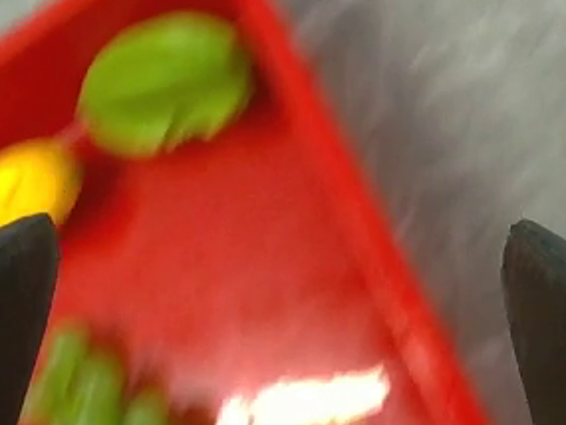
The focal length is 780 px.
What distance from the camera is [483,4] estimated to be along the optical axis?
36.6 centimetres

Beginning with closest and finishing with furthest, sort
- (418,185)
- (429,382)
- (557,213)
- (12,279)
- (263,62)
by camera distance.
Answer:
(12,279)
(429,382)
(557,213)
(418,185)
(263,62)

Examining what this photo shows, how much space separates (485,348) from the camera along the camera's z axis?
33.3 centimetres

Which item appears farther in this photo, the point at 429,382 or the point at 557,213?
the point at 557,213

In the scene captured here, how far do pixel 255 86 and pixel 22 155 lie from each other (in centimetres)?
12.2

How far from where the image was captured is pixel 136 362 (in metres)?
0.396

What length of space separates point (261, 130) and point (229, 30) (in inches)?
2.11

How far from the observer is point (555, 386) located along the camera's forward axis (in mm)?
119

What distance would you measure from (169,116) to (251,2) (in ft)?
0.266

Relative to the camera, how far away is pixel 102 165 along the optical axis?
432mm

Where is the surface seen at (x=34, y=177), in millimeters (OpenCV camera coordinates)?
(-124, -18, 392)

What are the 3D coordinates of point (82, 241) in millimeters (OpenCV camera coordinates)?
(-108, 15, 426)

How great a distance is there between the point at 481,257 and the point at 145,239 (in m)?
0.172

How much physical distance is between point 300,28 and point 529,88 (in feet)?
0.406

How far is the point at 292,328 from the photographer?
366mm

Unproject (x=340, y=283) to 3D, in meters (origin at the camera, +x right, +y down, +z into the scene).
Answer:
(0.026, 0.032, 0.361)

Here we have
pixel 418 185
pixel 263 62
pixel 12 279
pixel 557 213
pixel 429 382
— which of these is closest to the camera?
pixel 12 279

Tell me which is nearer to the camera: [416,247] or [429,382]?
[429,382]

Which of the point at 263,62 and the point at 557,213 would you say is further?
the point at 263,62

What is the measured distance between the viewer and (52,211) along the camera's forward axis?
1.305 feet

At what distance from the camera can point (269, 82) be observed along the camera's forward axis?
0.399 m

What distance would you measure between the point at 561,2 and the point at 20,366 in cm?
30.2

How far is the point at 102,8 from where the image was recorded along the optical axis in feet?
1.233
